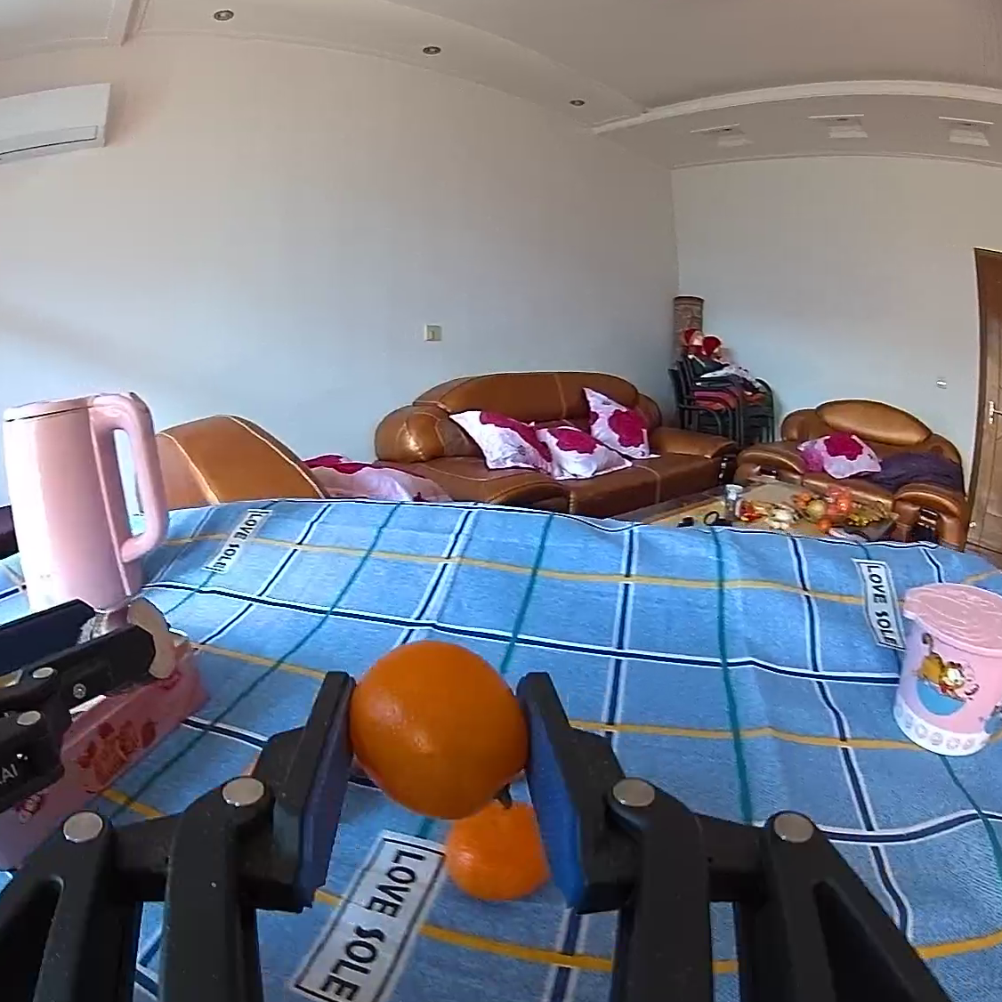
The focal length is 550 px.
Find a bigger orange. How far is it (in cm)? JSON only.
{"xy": [433, 718], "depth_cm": 9.8}
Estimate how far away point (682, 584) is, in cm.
40.9
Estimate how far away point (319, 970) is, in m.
0.161
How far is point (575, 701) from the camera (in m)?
0.327
